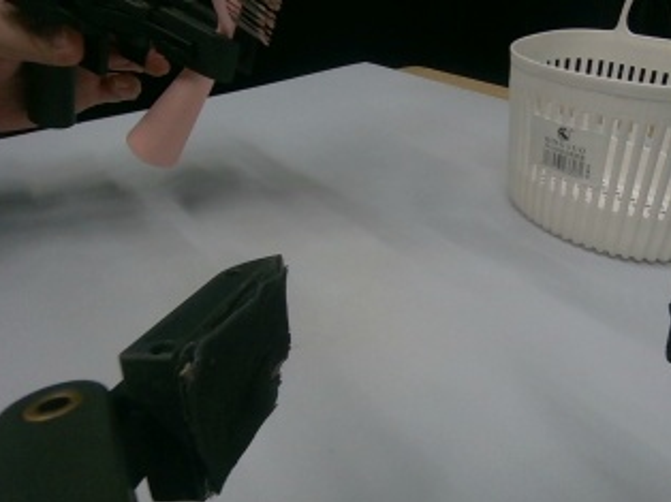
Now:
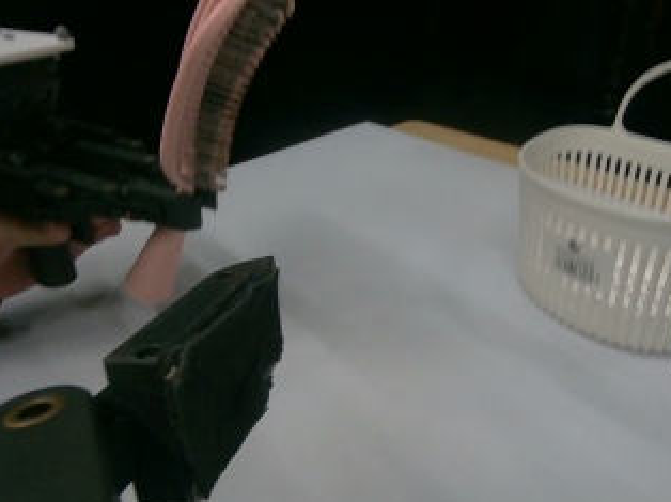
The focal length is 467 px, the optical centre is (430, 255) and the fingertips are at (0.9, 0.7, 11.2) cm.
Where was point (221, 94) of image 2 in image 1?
out of view
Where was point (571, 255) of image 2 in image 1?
[560, 145]
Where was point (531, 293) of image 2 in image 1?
[518, 206]
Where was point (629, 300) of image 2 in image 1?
[619, 204]
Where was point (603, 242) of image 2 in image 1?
[595, 123]
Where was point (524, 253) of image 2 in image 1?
[513, 163]
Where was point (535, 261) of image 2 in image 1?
[523, 165]
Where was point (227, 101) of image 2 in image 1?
out of view
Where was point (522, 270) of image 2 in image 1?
[511, 185]
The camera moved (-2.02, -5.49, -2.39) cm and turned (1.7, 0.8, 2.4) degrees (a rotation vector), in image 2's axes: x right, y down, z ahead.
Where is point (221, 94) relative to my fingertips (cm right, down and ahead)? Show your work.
In image 1: out of view, so can't triangulate
Depth by eye ≈ 24.5 cm
Right of the camera = (x − centre x) × depth / focal length = (221 − 430) × 24.5 / 467 = -11.0 cm
Down from the camera = (y − centre y) × depth / focal length = (94 − 255) × 24.5 / 467 = -8.4 cm
From the fingertips = (right, down, depth) − fingertips = (-11.0, -8.4, 24.5) − (0.9, 0.7, 11.2) = (-11.9, -9.1, 13.3) cm
Is that point where the fingertips would close? no
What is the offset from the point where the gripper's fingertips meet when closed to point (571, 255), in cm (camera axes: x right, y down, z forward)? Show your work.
In image 1: (560, 145)
Lens distortion: small
Without the rotation = (560, 145) rotated by (-1.7, -0.8, -2.4) degrees = (548, 155)
Disparity in y = 155 − 255 = -100 px
Pixels from centre = 155 − 255 = -100 px
Depth = (focal length × move down − pixels from centre × move ahead) / disparity = (467 × (-5.49) − (-100) × (-2.39)) / (-100) = (-2563.83 − 239) / (-100) = -2802.83 / (-100) = 28.0 cm
Right of the camera = (x − centre x) × depth / focal length = (571 − 430) × 28.0 / 467 = 8.5 cm
Down from the camera = (y − centre y) × depth / focal length = (255 − 255) × 28.0 / 467 = 0.0 cm
From the fingertips = (right, down, depth) − fingertips = (8.5, 0.0, 28.0) − (0.9, 0.7, 11.2) = (7.6, -0.7, 16.8) cm
Is that point where the fingertips would close? no
